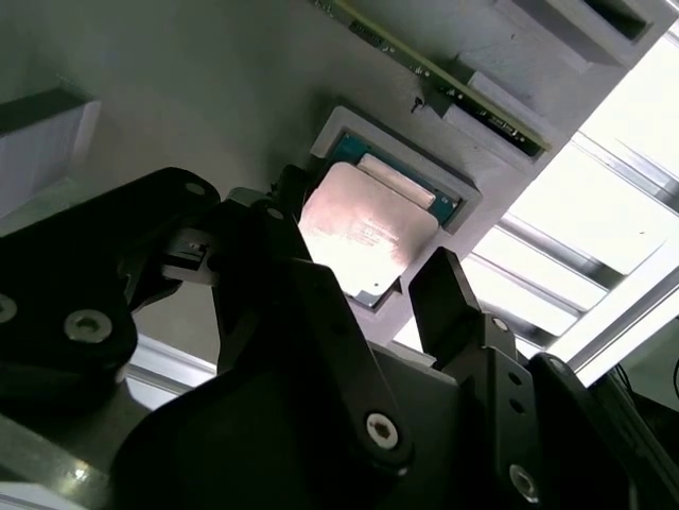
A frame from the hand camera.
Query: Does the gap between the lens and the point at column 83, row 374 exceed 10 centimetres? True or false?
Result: false
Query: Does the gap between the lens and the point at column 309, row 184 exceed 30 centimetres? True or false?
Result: false
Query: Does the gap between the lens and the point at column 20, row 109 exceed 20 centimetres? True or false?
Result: false
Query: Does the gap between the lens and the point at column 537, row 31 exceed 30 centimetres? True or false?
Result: false
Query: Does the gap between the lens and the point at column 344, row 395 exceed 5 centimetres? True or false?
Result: true
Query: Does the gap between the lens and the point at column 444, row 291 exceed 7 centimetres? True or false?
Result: true
